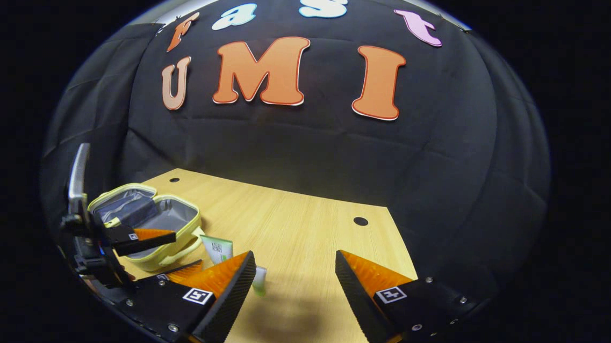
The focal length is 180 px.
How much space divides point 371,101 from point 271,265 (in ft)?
1.866

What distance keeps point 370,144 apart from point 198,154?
70.1cm

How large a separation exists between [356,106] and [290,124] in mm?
221

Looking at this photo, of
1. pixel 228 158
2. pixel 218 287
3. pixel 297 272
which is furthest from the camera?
pixel 228 158

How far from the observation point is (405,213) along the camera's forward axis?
600 millimetres

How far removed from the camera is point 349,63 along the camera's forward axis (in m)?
0.414

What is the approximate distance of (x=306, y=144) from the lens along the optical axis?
563mm

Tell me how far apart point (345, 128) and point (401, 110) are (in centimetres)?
19.8

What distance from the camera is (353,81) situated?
17.34 inches

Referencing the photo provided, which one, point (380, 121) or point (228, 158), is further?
point (228, 158)

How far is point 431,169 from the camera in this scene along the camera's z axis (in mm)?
505

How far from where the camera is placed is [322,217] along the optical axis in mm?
530

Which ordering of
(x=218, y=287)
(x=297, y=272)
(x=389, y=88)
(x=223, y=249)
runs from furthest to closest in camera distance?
(x=389, y=88) > (x=297, y=272) > (x=223, y=249) > (x=218, y=287)

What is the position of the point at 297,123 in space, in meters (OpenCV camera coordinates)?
(-0.024, -0.176, 0.534)

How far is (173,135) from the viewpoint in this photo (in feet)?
2.100

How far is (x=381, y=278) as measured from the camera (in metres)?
0.089

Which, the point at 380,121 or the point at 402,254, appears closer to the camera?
the point at 402,254

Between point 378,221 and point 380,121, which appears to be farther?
point 378,221

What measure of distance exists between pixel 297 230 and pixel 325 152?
292 millimetres

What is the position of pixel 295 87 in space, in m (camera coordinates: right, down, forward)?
(-0.027, -0.295, 0.476)

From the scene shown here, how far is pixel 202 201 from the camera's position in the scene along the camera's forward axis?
1.700ft

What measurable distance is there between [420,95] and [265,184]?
684mm

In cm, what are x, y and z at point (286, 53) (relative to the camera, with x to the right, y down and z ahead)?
(-5.0, -42.7, 42.5)
